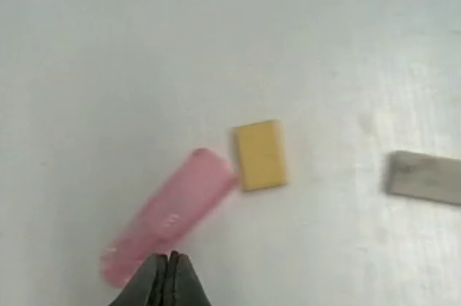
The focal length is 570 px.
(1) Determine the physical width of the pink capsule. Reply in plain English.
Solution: Side to side, the width of the pink capsule is about 2.6 centimetres.
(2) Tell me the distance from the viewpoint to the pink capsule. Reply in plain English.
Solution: The pink capsule lies at roughly 28.9 centimetres from the camera.
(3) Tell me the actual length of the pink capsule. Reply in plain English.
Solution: The physical length of the pink capsule comes to roughly 8.7 centimetres.
